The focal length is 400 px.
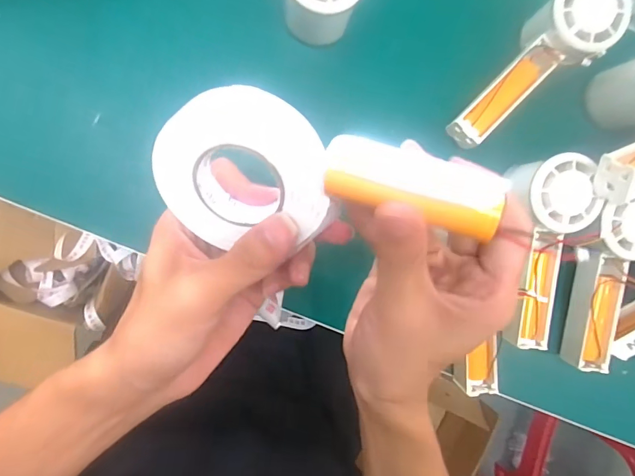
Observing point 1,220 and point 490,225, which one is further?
point 1,220

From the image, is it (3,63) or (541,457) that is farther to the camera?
(541,457)

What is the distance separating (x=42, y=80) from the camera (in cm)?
32.7

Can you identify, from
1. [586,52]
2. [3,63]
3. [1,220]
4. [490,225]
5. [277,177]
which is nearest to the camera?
[490,225]

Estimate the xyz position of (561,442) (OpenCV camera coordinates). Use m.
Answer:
(0.778, 0.654, 1.262)

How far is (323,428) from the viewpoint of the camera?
37.3 cm

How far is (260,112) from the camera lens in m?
0.171

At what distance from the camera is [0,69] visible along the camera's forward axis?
12.63 inches

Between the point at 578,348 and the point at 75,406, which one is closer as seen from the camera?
the point at 75,406

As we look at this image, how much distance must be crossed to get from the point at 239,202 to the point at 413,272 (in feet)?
0.307

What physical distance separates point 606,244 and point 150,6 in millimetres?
398

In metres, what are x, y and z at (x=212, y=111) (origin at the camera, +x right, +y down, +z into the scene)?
(-0.043, -0.052, 0.169)

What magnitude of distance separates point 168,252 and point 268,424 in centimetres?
23.1

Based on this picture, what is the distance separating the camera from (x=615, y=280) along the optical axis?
12.60 inches

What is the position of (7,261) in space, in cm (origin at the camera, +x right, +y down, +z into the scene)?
(-45.2, 3.5, 60.5)

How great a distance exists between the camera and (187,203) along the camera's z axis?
0.632 ft

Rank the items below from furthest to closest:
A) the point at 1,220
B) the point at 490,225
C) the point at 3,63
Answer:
the point at 1,220 → the point at 3,63 → the point at 490,225

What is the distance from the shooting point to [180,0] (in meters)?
0.324

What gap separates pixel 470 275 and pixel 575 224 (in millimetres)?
162

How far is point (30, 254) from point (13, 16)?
1.372 feet

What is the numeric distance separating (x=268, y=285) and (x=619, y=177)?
0.244m

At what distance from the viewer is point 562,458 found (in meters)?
1.223

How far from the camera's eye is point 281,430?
0.362 meters
